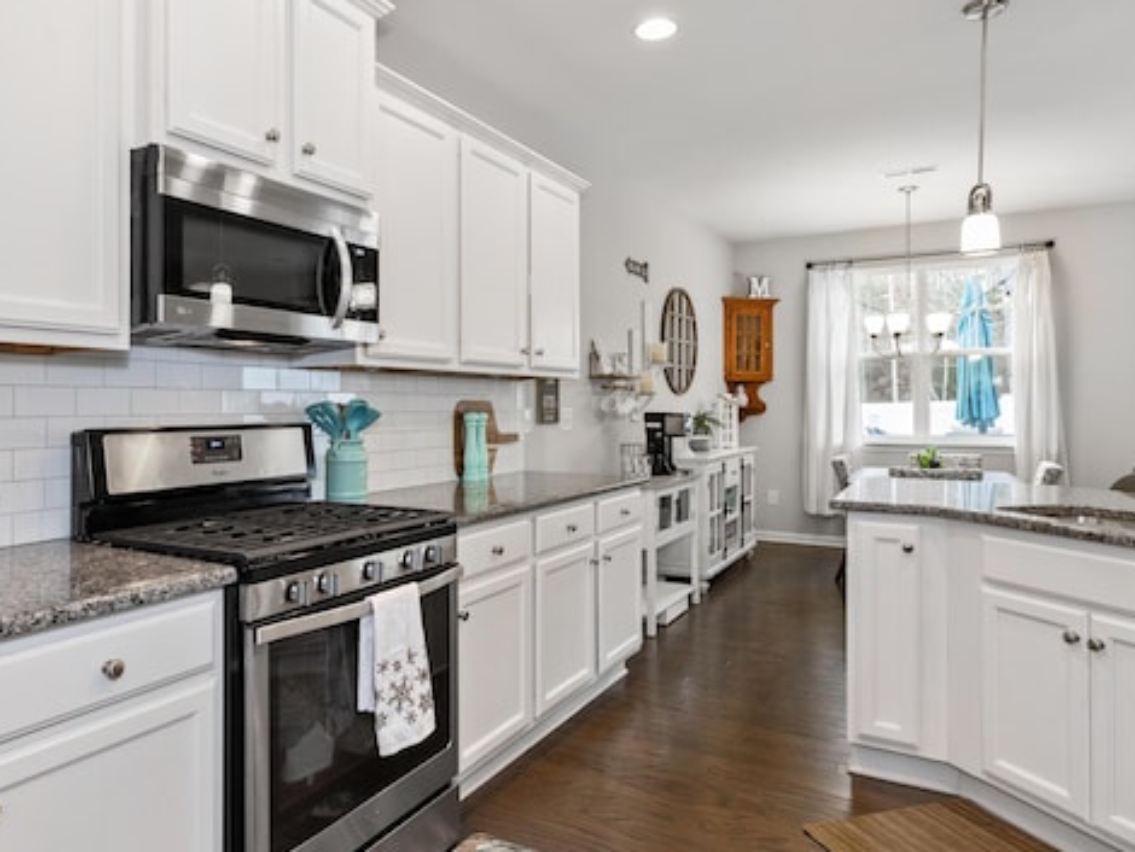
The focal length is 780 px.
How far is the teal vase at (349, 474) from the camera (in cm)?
256.8
